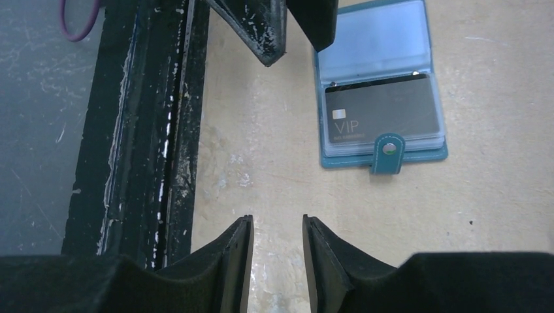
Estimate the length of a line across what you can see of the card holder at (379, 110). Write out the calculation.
Actual size ≈ 10.0 cm
Edges: (317, 95), (436, 81)
Size in pixels = √((436 − 317)² + (95 − 81)²) = 120 px
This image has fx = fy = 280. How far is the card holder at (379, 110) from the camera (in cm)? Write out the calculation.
Depth = focal length × actual size ÷ size in pixels = 280 × 10.0 ÷ 120 = 23.3 cm
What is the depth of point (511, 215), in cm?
21.4
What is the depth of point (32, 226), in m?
0.314
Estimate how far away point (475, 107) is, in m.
0.236
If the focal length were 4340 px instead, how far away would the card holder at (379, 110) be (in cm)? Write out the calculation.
Depth = focal length × actual size ÷ size in pixels = 4340 × 10.0 ÷ 120 = 361.7 cm
